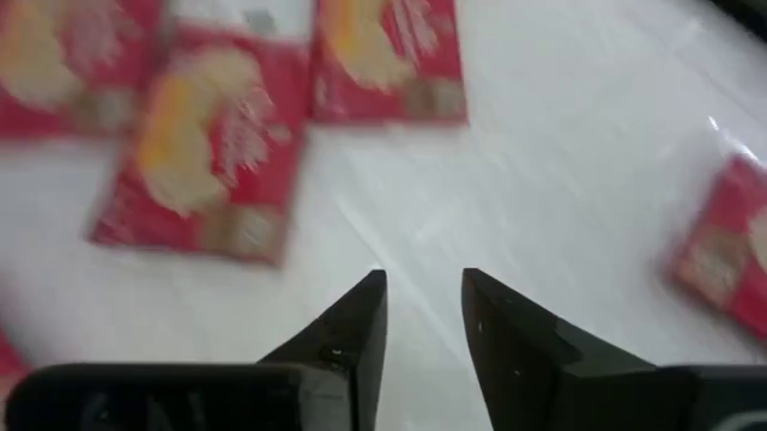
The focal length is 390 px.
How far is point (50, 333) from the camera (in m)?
0.199
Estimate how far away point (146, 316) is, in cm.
20.4
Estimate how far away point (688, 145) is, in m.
0.263
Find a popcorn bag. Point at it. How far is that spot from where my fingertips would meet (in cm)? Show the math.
Where the fingertips would meet: pixel (422, 283), depth ≈ 10.9 cm
Popcorn bag: pixel (206, 177), depth ≈ 22.0 cm
Forward = object depth − fingertip depth = 22.0 − 10.9 = 11.1 cm
Right of the fingertips ≈ -11.2 cm
Down from the fingertips ≈ -4.1 cm
Straight-line distance = √(forward² + right² + down²) = √(11.1² + (-11.2)² + (-4.1)²) = 16.3 cm
